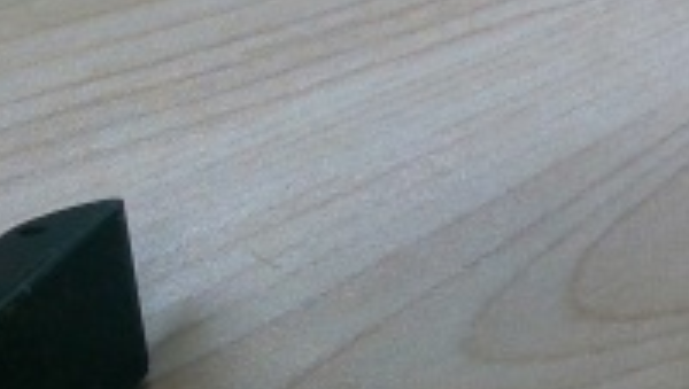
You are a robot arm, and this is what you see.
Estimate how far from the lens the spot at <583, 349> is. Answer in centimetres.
approx. 10.3 centimetres
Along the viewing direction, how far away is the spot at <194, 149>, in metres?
approx. 0.124 metres
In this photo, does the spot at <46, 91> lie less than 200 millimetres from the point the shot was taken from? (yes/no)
yes
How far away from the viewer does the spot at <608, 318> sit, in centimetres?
approx. 10.5 centimetres
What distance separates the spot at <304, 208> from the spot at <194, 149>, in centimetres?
approx. 2.1 centimetres
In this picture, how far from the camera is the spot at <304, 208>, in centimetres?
approx. 11.8 centimetres
